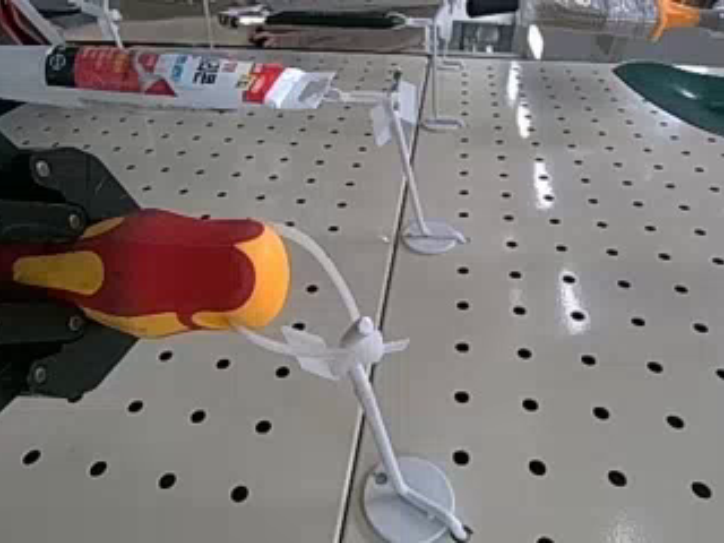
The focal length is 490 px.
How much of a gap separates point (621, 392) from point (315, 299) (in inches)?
5.89

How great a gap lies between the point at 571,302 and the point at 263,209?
0.20m

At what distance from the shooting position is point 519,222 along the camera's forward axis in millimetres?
315

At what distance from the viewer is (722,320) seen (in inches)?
9.72

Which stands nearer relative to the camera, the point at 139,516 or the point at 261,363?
the point at 139,516

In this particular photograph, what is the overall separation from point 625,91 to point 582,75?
0.186 ft

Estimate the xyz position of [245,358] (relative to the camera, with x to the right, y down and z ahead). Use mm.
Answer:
(-55, 41, 230)

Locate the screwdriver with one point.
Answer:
(173, 272)

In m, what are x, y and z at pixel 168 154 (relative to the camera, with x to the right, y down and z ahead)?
(-0.156, -0.094, 0.392)

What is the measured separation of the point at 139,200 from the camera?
1.119 ft

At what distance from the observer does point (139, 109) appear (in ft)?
1.53

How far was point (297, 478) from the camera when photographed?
186 mm

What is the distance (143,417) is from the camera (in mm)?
206

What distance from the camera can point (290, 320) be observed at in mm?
250

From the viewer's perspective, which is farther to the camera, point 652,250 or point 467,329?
point 652,250

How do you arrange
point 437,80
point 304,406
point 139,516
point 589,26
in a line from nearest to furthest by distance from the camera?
point 139,516 → point 304,406 → point 589,26 → point 437,80

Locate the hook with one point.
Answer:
(376, 417)

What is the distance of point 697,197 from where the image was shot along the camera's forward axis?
337 millimetres

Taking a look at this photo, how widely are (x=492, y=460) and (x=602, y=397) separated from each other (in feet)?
0.20
